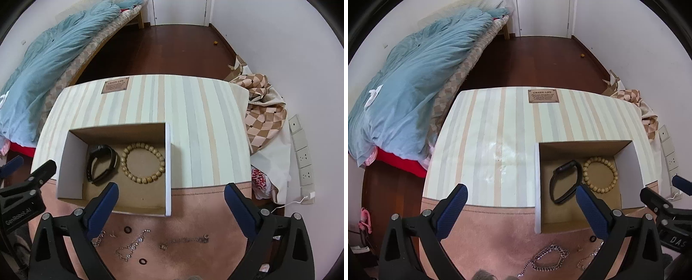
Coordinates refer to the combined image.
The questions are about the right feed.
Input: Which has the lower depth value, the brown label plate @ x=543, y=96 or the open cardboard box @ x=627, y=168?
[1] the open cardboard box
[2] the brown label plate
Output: 1
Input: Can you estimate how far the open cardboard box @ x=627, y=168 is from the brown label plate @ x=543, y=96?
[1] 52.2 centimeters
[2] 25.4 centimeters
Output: 2
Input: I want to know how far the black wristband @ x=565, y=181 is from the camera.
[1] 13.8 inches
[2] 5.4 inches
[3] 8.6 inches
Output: 3
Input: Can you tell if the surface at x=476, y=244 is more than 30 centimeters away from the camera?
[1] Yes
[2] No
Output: 2
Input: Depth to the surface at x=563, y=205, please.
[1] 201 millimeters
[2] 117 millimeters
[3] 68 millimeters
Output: 1
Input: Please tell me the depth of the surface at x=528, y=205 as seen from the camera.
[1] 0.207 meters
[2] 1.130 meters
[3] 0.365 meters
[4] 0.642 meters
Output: 1
